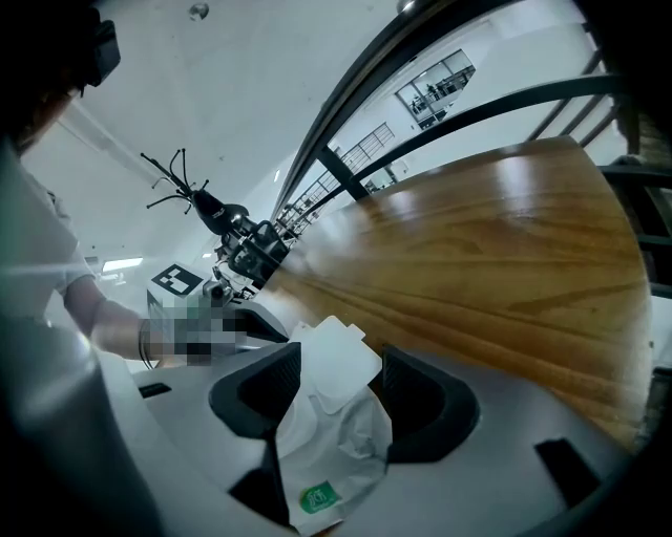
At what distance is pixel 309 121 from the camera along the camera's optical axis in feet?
11.977

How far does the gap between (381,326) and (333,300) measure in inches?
4.25

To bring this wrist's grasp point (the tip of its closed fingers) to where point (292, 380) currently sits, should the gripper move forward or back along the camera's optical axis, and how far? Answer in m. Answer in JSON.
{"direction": "back", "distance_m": 0.026}

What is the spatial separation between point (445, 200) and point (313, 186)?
214.80 inches

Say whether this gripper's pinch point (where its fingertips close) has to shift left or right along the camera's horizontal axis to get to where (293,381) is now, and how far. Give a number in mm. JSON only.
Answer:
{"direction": "left", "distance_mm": 19}

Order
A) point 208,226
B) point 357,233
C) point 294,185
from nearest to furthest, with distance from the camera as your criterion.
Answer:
point 357,233, point 208,226, point 294,185

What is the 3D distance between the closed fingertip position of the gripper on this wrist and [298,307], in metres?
0.230

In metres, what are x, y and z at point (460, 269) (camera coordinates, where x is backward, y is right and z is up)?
(-0.126, 0.114, 0.000)

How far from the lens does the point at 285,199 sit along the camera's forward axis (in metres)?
1.085

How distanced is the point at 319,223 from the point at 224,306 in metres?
0.587

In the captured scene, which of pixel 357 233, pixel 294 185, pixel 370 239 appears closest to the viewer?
pixel 370 239

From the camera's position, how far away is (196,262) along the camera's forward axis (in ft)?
12.188

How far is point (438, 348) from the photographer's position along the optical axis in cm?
10.2

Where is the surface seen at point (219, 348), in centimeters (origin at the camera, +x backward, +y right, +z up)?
(-14.9, -13.6, -9.3)

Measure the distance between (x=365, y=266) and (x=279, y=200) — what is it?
114.4cm

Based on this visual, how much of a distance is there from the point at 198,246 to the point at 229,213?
14.296 ft

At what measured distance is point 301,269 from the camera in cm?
48.0

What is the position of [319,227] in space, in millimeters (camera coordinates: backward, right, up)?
(-669, -76, 178)

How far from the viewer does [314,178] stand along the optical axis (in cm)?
480.0

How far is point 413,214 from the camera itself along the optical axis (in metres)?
0.234

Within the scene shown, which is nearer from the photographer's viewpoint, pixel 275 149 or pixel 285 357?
pixel 285 357

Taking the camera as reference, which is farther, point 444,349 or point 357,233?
point 357,233

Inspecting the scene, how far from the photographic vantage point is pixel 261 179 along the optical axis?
386.7 centimetres

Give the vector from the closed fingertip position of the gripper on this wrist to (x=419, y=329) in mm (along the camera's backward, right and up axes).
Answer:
(-17, 77, 0)

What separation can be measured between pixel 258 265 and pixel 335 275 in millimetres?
1144

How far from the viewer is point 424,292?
14.2cm

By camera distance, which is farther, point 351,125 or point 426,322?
point 351,125
